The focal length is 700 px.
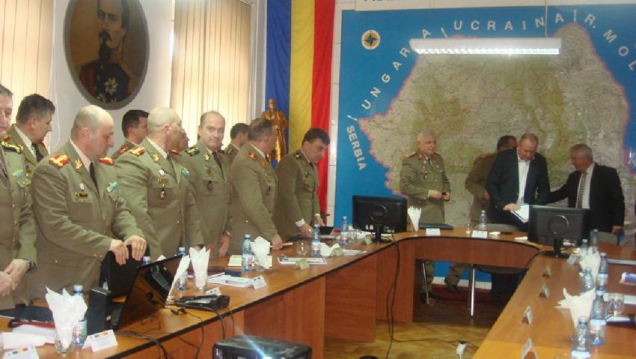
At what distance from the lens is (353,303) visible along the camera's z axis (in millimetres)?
5062

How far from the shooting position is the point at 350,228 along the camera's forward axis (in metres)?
5.45

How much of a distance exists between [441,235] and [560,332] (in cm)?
296

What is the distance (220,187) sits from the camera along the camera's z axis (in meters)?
4.52

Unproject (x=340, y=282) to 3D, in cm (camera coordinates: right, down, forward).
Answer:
(17, 77, 516)

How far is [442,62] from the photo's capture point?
740 centimetres

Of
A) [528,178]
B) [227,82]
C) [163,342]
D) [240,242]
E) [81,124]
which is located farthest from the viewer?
[227,82]

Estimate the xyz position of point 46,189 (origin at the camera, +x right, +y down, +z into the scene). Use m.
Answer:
(-1.17, 0.05, 3.01)

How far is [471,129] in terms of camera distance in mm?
7305

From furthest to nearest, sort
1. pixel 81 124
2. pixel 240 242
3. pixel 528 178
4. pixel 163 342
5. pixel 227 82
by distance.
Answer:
pixel 227 82
pixel 528 178
pixel 240 242
pixel 81 124
pixel 163 342

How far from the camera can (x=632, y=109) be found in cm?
684

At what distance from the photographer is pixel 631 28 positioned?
6.82 m

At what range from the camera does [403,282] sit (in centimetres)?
570

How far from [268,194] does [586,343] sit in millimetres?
2760

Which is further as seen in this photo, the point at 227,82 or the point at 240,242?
the point at 227,82

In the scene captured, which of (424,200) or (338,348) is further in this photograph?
(424,200)

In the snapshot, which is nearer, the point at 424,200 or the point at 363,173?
the point at 424,200

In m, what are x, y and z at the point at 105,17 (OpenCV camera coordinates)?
(-1.68, -1.28, 5.49)

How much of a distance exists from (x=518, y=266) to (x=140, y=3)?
3.80 meters

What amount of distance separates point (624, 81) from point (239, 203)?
4.26 metres

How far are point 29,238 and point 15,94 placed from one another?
6.52 feet

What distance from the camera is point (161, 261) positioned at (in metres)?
2.66

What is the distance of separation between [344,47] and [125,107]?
2.92m
